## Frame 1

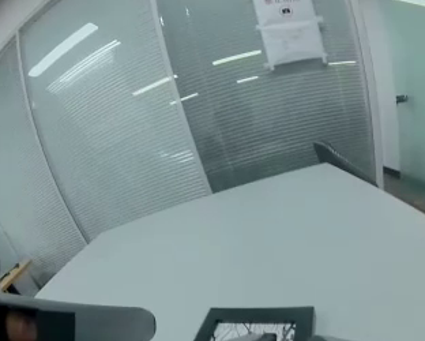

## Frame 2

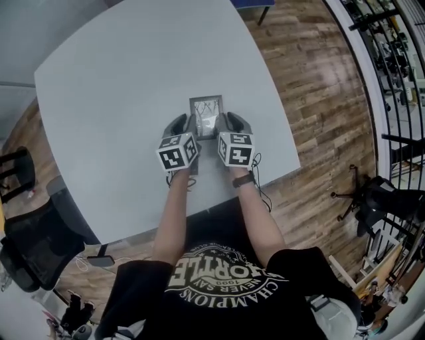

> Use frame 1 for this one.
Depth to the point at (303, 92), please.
From where the picture was taken, the point at (303, 92) is about 45.4 in away.
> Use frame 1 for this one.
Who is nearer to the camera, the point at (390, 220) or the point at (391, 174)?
Of the point at (390, 220) and the point at (391, 174), the shallower in depth is the point at (390, 220).
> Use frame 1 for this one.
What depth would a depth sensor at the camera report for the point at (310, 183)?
The photo places the point at (310, 183) at a depth of 21.0 in.
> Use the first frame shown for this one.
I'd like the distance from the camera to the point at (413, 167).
The camera sees the point at (413, 167) at a depth of 63.2 in.
